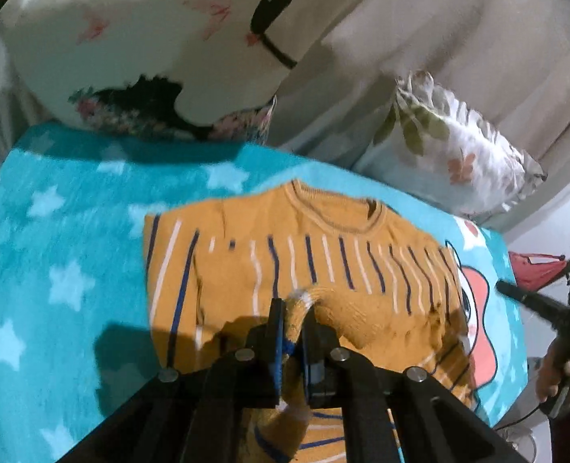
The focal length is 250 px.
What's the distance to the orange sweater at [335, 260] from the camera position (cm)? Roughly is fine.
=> ~26 cm
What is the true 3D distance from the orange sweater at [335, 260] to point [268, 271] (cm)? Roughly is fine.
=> ~8 cm
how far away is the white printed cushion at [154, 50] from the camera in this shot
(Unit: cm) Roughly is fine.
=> ~14 cm
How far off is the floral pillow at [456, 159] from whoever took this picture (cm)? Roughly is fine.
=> ~32 cm
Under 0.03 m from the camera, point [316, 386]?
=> No
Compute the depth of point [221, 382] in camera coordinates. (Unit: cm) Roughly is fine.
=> ~6 cm
